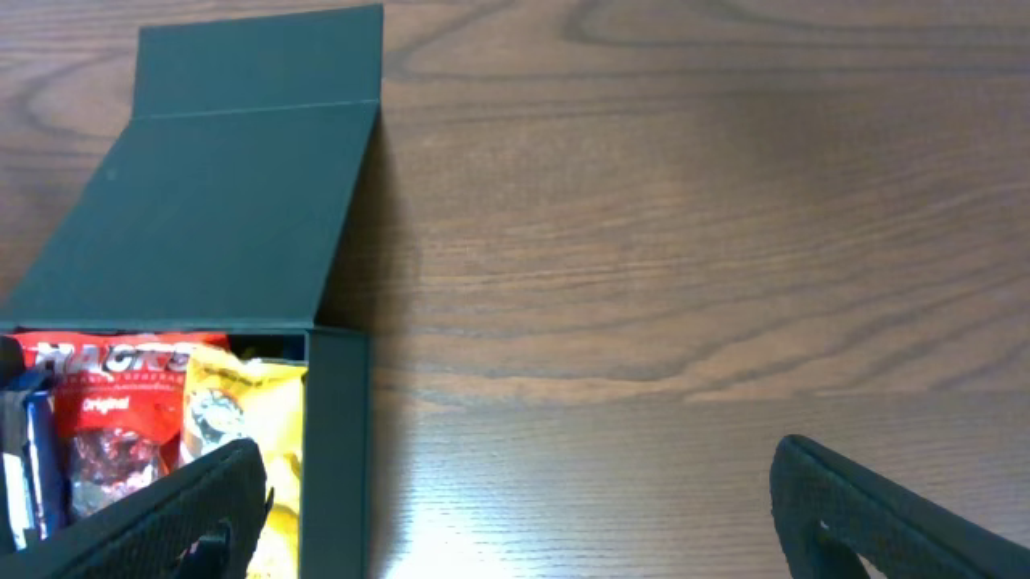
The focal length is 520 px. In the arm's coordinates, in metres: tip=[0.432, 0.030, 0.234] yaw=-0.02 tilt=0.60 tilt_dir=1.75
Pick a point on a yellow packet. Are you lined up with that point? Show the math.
Yellow packet: at (245, 394)
Going straight down, the gripper lands at: (561, 401)
Offset right in the image ≈ -0.164 m
Offset up in the image ≈ 0.005 m
Image right, in the arm's axes = (cos(yaw), sin(yaw)) = (cos(-0.02), sin(-0.02)) = (1.000, -0.020)
Image up, in the arm's axes = (-sin(yaw), cos(yaw)) = (0.020, 1.000)
Move = offset right · image right + offset up · image up = -0.164 · (1.000, -0.020) + 0.005 · (0.020, 1.000) = (-0.164, 0.008) m
New position = tip + move = (0.432, 0.030) + (-0.164, 0.008) = (0.268, 0.038) m
Length of the move = √((-0.164)² + 0.008²) = 0.164 m
Lined up (within 0.02 m)? 0.164 ≥ 0.02, so no
